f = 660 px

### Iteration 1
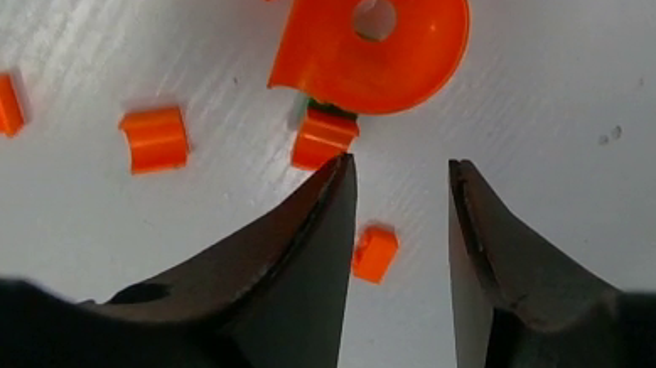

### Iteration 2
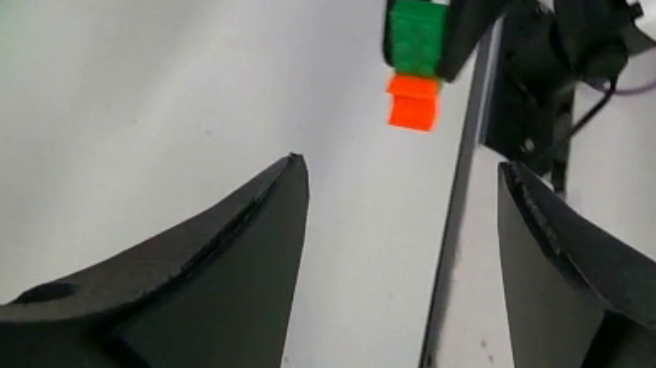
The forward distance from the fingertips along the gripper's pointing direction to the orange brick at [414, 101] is 57 mm.
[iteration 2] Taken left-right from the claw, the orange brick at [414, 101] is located 1 mm to the right.
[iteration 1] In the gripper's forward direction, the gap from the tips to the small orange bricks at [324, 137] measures 31 mm.
